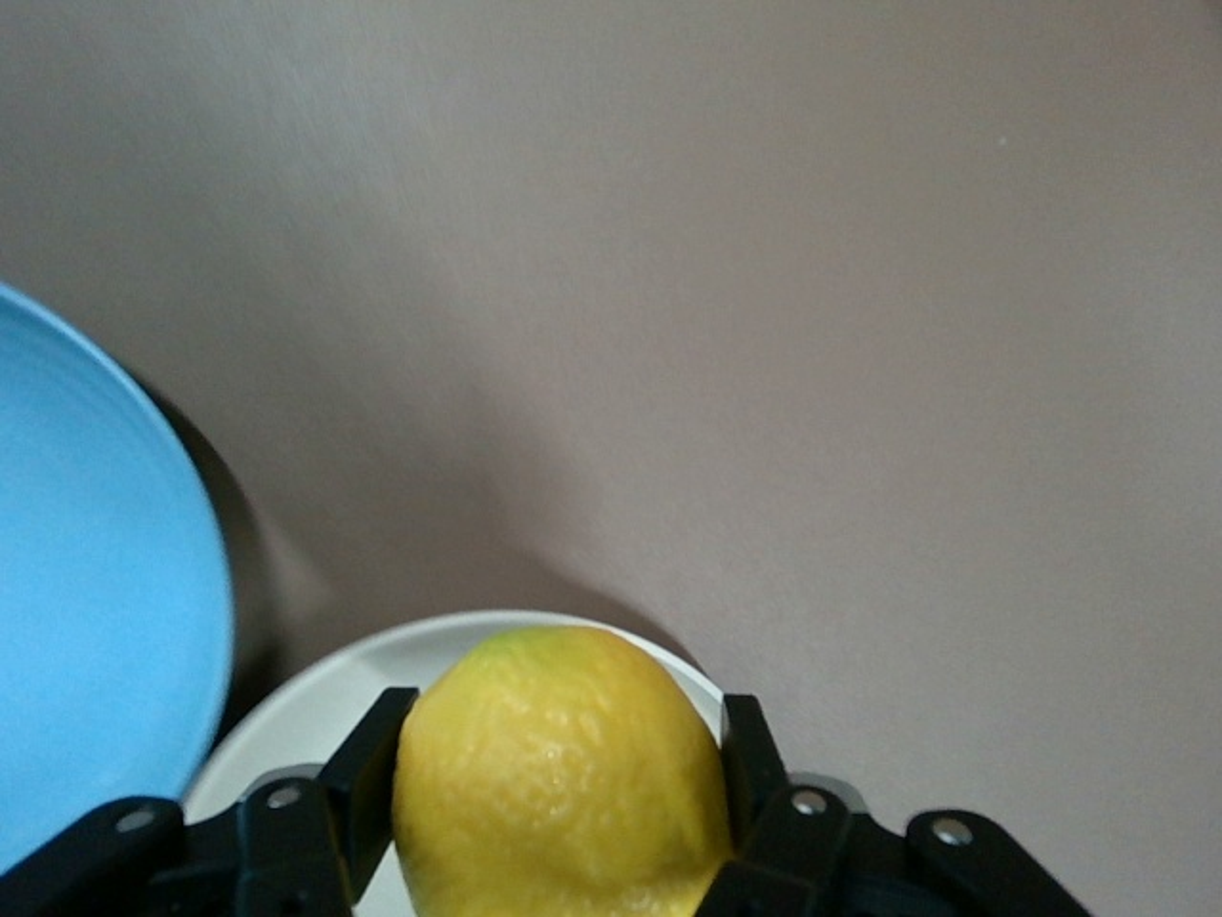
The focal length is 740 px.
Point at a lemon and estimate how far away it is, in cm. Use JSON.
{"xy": [562, 791], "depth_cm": 11.4}
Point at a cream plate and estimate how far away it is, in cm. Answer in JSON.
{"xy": [312, 711], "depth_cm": 21.1}
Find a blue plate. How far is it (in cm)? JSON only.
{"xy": [117, 602], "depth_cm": 21.4}
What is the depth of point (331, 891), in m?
0.09
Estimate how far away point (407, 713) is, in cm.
14.7
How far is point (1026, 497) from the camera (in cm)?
26.7
